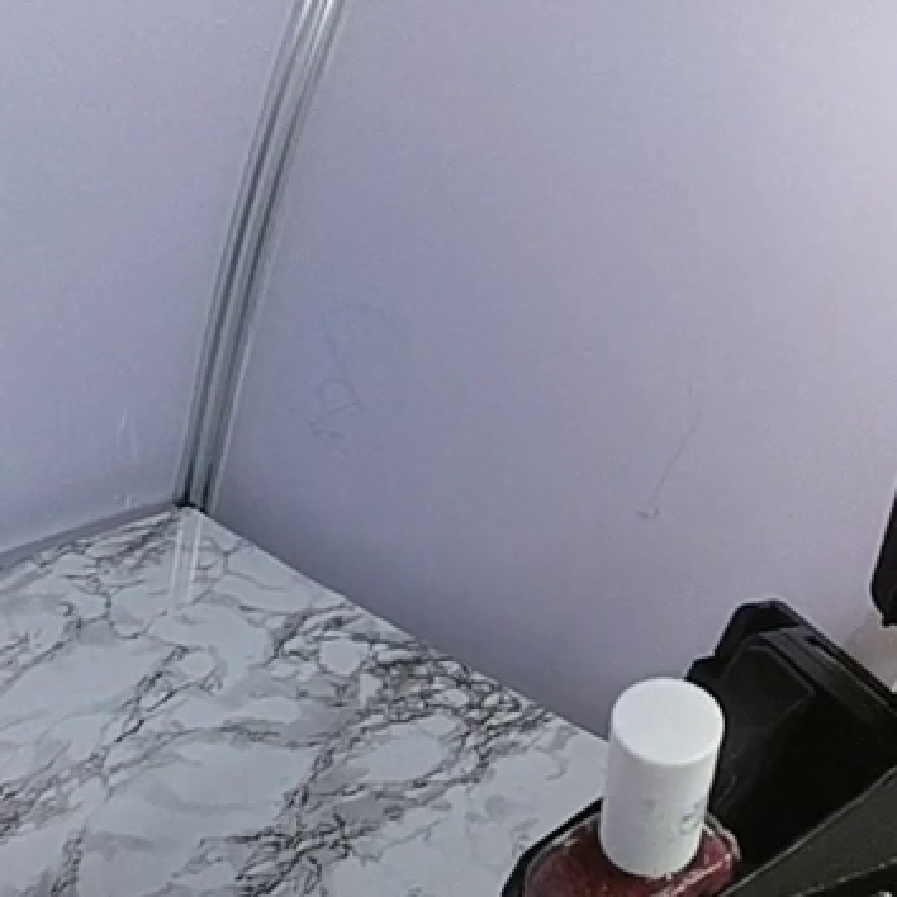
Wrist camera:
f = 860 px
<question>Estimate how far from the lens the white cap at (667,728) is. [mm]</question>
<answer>Roughly 118 mm</answer>
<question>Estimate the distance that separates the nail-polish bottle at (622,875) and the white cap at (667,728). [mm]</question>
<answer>Roughly 32 mm</answer>
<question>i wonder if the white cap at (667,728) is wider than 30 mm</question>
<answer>No</answer>
